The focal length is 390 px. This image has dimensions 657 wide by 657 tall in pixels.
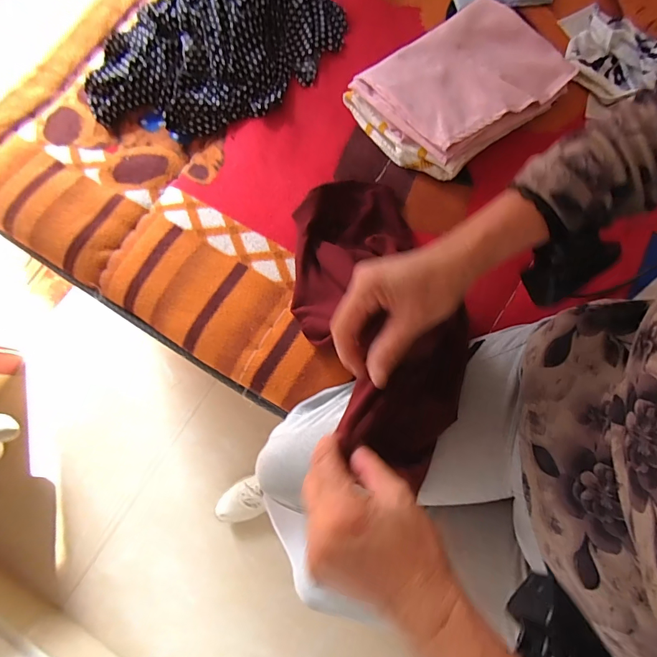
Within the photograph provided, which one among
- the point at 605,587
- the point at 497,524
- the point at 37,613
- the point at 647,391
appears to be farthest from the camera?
the point at 37,613

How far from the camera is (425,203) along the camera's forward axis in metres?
0.51

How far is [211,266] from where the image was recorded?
0.52m

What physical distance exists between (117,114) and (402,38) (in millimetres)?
420

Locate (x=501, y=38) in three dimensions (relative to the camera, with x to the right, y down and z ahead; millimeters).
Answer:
(236, -393, 505)

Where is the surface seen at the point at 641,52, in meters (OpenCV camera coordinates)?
(0.440, -0.389, 0.508)

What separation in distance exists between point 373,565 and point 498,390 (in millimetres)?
222

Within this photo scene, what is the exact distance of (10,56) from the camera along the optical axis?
1.31m

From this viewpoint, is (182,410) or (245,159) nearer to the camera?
(245,159)

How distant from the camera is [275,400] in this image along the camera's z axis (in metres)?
0.50

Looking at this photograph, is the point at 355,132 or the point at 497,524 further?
the point at 355,132

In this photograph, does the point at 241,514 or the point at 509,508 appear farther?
the point at 241,514

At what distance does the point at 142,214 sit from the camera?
542mm

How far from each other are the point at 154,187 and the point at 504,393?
50.7 centimetres

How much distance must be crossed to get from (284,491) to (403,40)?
2.061 ft

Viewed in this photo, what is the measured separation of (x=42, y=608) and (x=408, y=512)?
99.2 centimetres

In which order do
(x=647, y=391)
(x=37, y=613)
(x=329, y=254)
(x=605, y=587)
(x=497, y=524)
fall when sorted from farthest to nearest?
(x=37, y=613), (x=329, y=254), (x=497, y=524), (x=605, y=587), (x=647, y=391)

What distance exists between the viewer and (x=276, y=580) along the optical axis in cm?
89.3

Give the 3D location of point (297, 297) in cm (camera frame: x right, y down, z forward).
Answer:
(-3.5, -3.8, 49.1)

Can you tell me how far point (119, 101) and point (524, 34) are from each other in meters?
0.56

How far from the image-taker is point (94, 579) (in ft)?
2.99

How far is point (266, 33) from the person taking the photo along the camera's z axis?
1.768ft

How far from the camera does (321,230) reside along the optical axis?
493 millimetres
